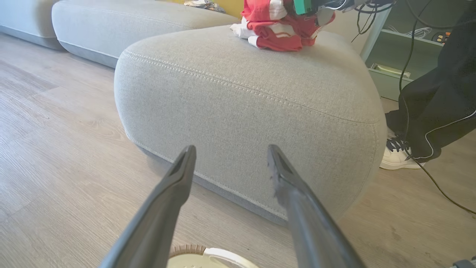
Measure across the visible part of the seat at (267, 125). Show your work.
Actual size ≈ 53.4 cm
Opposite edges: (119, 116), (386, 133)
Size in the image = √((386 - 119)² + (133 - 116)²) = 268 px
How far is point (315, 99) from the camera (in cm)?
26.3
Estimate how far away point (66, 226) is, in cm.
39.3
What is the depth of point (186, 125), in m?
0.350
